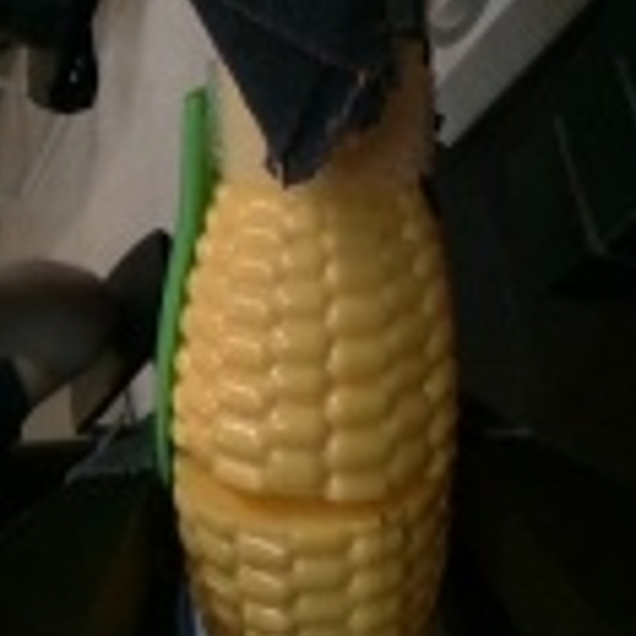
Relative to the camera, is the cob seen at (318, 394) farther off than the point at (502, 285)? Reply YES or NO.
NO.
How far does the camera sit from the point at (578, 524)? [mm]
Estimated at 95 mm.
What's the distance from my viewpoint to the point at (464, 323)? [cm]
Around 33.5 cm.
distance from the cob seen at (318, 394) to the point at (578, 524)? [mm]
It comes to 31 mm.
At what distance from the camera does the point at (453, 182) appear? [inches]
About 13.6 in from the camera.
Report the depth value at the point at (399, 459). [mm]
Roughly 95 mm from the viewpoint.
